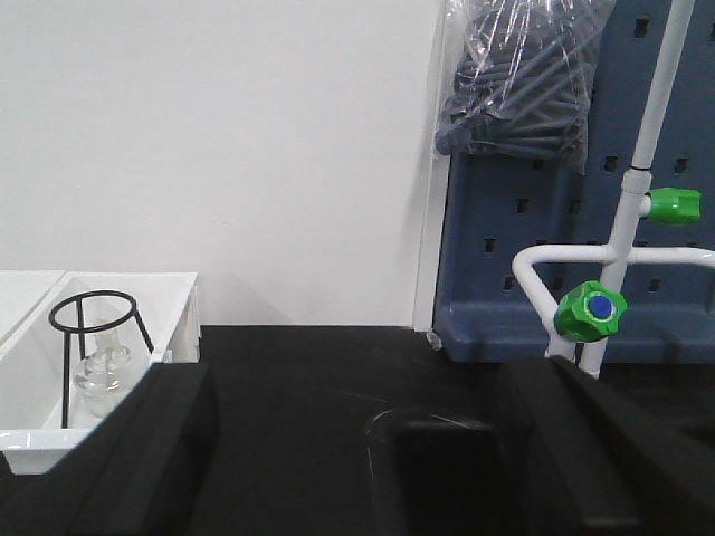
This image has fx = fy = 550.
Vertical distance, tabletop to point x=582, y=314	8.9 in.
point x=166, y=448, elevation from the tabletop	14.4 in.
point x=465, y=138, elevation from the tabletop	11.6 in.
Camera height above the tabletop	17.0 in.
